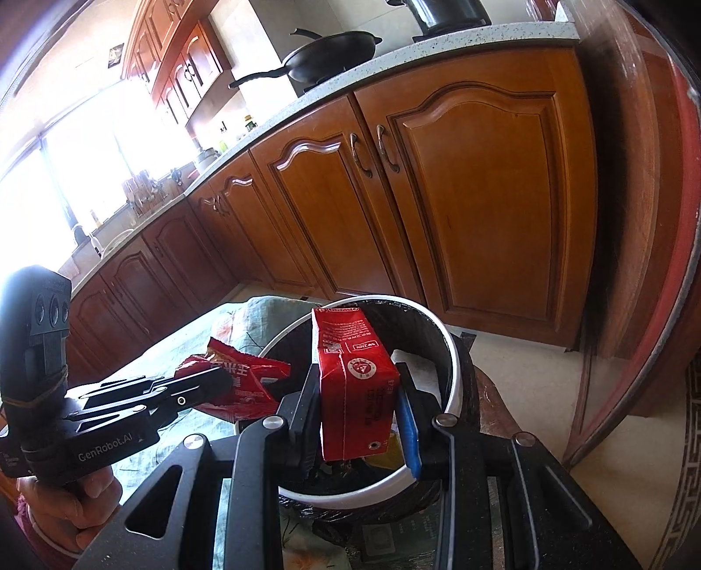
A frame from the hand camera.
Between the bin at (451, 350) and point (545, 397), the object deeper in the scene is point (545, 397).
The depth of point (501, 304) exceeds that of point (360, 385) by 0.485 m.
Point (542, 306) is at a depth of 0.507 m.
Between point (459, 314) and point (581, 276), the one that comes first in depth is point (581, 276).
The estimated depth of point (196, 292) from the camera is 1.392 m.
